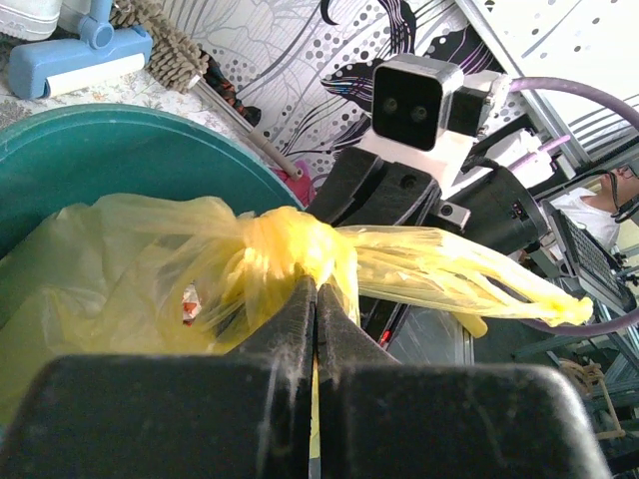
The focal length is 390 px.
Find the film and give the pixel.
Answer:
(318, 439)

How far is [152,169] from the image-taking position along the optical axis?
28.7 cm

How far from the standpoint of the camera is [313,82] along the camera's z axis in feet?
2.65

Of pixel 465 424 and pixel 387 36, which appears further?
pixel 387 36

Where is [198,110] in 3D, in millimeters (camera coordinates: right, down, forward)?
(-233, -260, 739)

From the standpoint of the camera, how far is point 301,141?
2.943 ft

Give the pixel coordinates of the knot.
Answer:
[295, 249]

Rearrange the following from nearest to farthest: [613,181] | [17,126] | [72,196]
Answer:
[17,126] < [72,196] < [613,181]

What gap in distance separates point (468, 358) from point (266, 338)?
1037mm

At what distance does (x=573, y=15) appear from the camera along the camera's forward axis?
620mm

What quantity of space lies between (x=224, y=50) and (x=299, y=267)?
81.3 centimetres

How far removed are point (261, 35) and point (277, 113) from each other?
159 millimetres

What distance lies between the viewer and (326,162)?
91.2 centimetres

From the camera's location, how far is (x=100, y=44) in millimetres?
544

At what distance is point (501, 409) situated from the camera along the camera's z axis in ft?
0.10

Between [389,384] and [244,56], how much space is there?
89.3 centimetres

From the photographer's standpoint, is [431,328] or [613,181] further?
[431,328]

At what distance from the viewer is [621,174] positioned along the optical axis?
73.1 centimetres

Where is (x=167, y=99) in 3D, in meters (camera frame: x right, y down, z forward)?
(-0.275, -0.264, 0.694)
